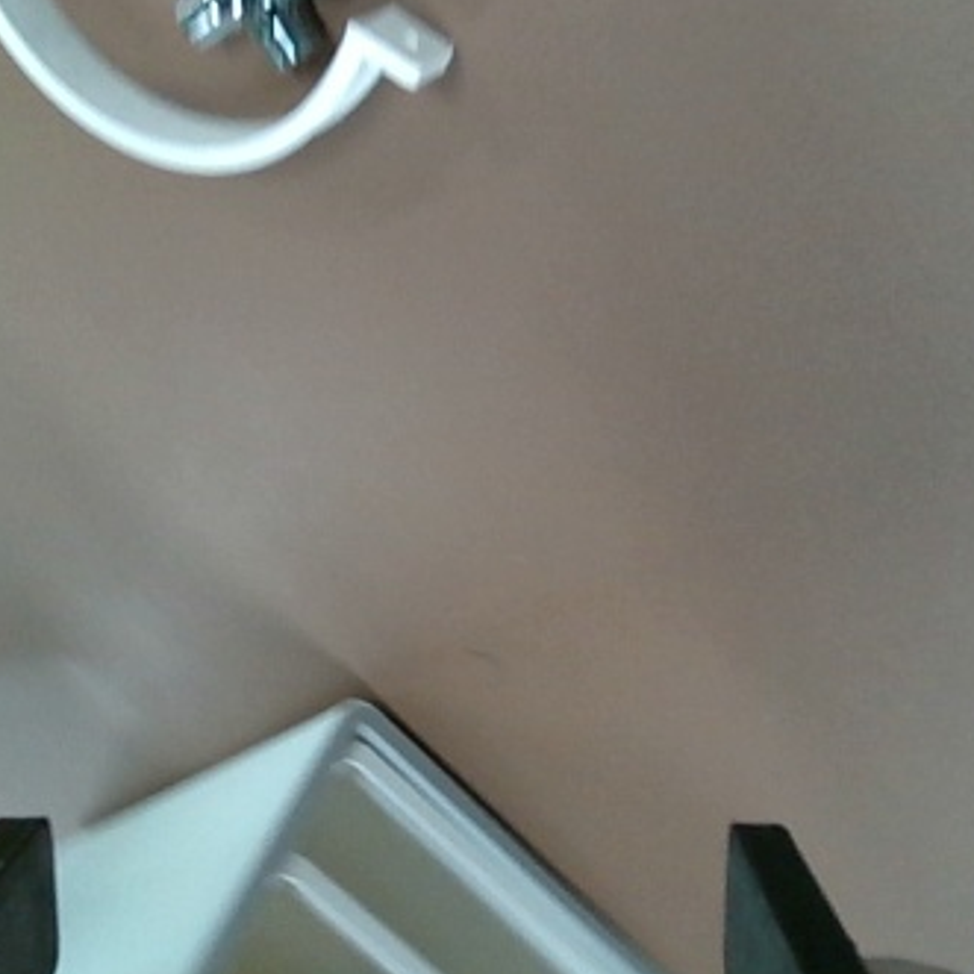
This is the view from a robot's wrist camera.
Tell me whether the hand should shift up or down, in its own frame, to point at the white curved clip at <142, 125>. Up
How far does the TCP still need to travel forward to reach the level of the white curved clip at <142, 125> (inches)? 9.7 in
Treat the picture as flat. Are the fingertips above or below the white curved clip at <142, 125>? Below
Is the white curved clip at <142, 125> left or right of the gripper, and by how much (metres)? Left by 0.101 m
